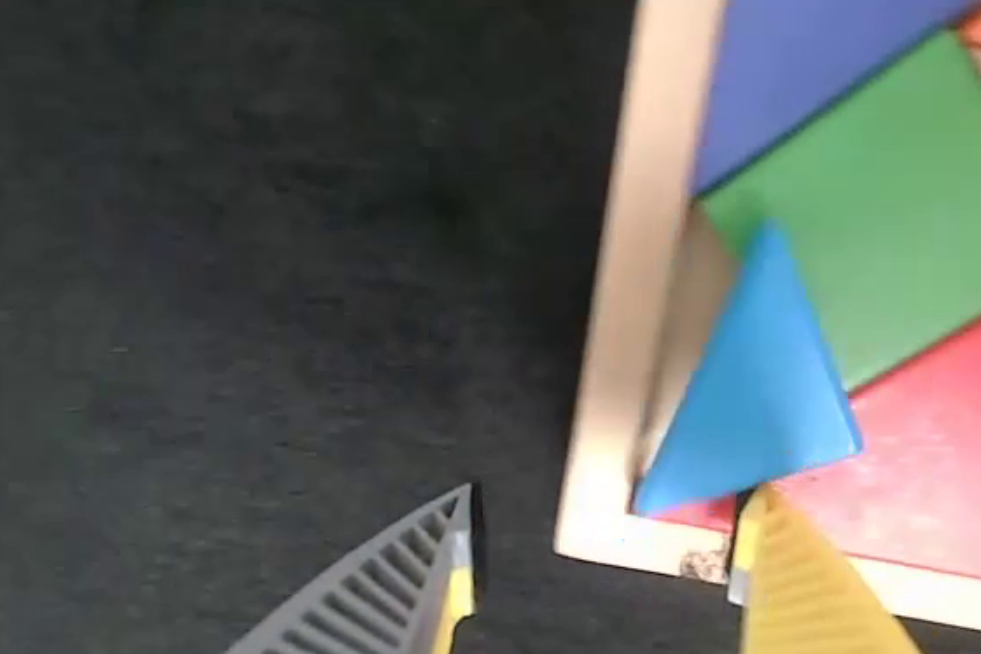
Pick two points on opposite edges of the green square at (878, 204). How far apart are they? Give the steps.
True span ≈ 3.5 cm
Endpoints: (827, 114), (951, 331)
Span in pixels = √((951 − 827)² + (331 − 114)²) = 250 px
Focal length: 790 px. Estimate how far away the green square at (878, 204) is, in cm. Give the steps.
Depth = focal length × true span ÷ span in pixels = 790 × 3.5 ÷ 250 = 11.1 cm
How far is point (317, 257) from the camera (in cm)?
12.5
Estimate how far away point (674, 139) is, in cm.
10.7
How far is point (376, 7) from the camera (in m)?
0.108
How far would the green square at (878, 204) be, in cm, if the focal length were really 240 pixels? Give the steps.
Depth = focal length × true span ÷ span in pixels = 240 × 3.5 ÷ 250 = 3.4 cm
